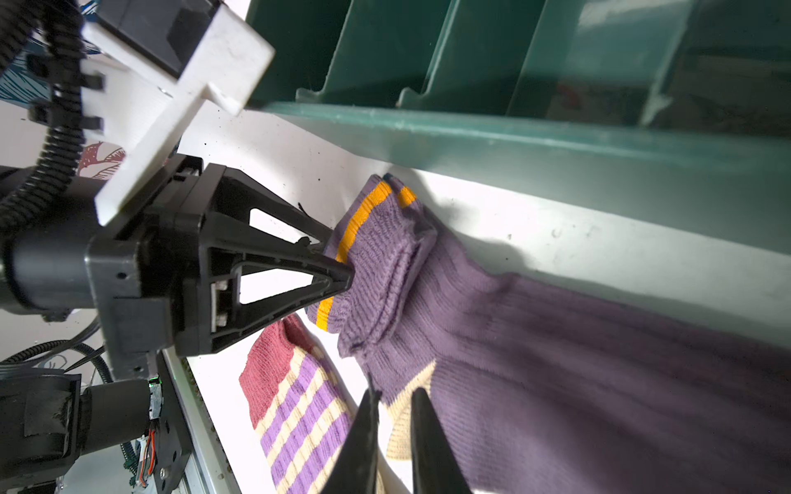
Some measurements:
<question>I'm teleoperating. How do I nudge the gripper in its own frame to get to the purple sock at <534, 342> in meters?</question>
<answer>0.056 right, 0.006 up, 0.018 forward</answer>
